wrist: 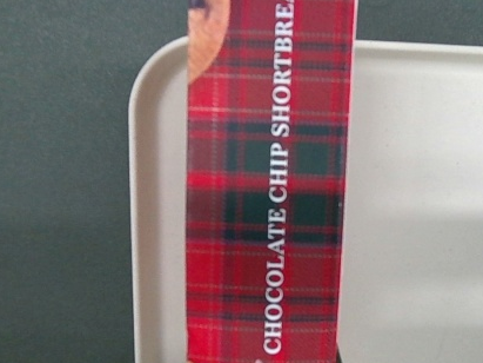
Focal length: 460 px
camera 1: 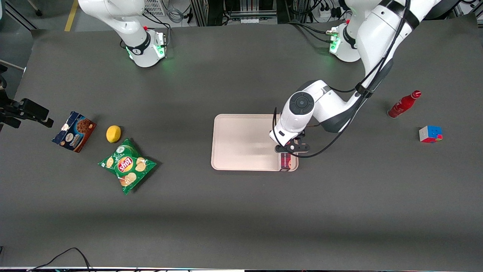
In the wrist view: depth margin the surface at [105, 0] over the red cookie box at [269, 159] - 0.096 m
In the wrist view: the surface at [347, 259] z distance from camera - 0.209 m
